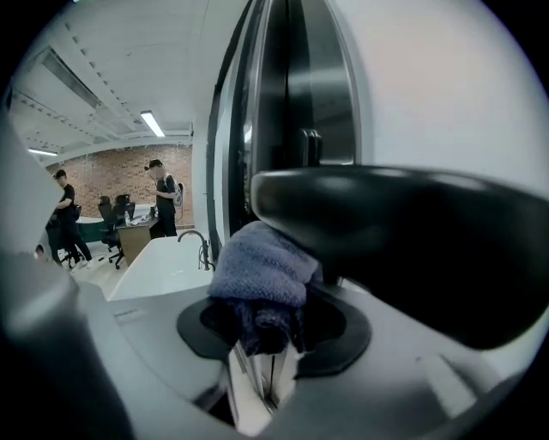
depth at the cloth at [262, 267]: 8 centimetres
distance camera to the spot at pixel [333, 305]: 6 centimetres
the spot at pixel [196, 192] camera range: 236 centimetres
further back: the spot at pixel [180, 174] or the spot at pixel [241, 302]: the spot at pixel [180, 174]
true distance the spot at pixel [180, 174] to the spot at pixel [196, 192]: 144 centimetres
